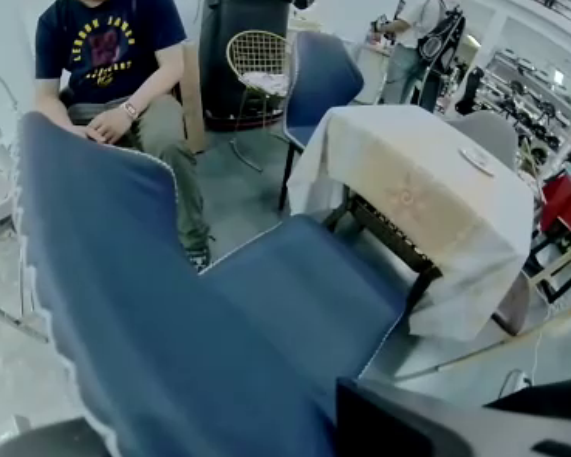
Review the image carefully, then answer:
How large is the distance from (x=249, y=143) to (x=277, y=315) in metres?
1.507

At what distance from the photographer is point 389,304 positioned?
0.496 meters

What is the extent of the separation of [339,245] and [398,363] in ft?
2.058

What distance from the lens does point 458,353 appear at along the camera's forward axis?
838 millimetres

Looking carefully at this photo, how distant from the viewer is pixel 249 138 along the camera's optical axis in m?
1.744

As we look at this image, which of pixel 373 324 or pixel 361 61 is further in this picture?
pixel 361 61

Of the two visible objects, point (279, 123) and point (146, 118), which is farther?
point (279, 123)

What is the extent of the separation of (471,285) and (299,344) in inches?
17.18

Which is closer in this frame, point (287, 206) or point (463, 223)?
point (463, 223)

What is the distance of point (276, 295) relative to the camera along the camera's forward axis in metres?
0.475

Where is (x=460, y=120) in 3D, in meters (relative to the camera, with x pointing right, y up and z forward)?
(0.921, 0.616, 1.049)

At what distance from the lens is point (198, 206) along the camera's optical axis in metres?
0.801

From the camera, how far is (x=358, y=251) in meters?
1.170

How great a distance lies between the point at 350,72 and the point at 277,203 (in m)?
0.750

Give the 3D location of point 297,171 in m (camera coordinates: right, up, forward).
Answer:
(0.043, 0.202, 0.821)

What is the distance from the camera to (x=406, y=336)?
2.866 ft

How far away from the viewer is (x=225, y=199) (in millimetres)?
1276
